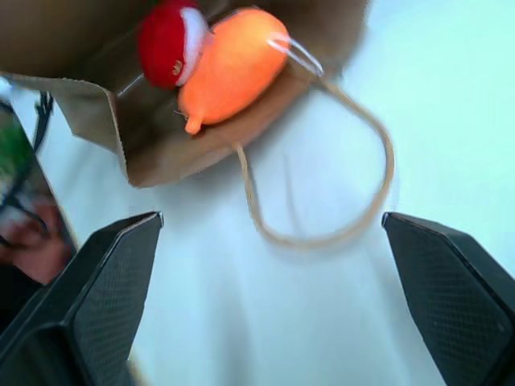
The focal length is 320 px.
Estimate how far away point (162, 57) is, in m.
0.193
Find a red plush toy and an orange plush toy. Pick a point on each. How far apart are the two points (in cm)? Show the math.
Red plush toy: at (174, 30), depth ≈ 18.9 cm
Orange plush toy: at (238, 64), depth ≈ 19.1 cm
Offset in the image plane ≈ 4.4 cm
Depth offset = 19.1 − 18.9 = 0.2 cm
Straight-line distance = √(offset in the image plane² + depth offset²) = √(4.4² + 0.2²) = 4.4 cm
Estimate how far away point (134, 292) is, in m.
0.077
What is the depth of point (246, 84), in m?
0.195
